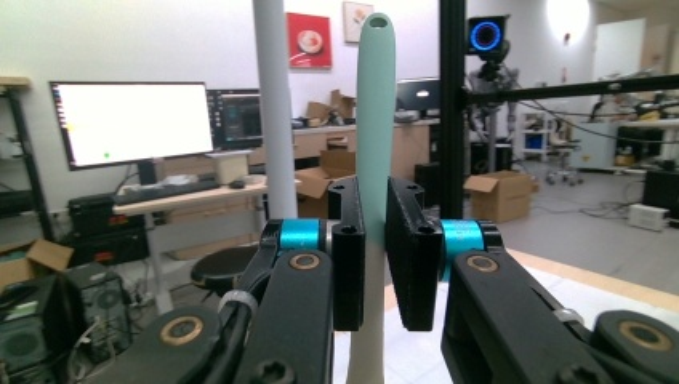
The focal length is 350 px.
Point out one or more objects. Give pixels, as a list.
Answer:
- handle [373, 120]

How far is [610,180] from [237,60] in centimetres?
446.0

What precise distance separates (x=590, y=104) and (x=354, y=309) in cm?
600.6

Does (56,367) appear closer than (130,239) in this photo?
Yes

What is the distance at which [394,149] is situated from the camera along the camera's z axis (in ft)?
10.845

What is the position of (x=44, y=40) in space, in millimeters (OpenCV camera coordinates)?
(-2001, -1025, 2336)

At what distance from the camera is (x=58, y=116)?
138.5cm

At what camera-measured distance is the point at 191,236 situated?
193.3cm

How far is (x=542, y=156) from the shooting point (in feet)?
16.355

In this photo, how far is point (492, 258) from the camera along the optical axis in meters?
0.073

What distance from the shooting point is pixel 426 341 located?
0.470 m

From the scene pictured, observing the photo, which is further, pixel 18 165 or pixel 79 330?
pixel 18 165

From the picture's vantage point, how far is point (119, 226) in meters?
2.538

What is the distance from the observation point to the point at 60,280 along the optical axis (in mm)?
1405

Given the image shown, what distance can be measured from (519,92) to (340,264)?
1.352 meters

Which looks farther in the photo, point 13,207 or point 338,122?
point 338,122

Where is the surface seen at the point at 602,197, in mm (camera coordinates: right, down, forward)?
(2628, 54, 3444)

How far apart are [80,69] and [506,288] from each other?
316.9 centimetres
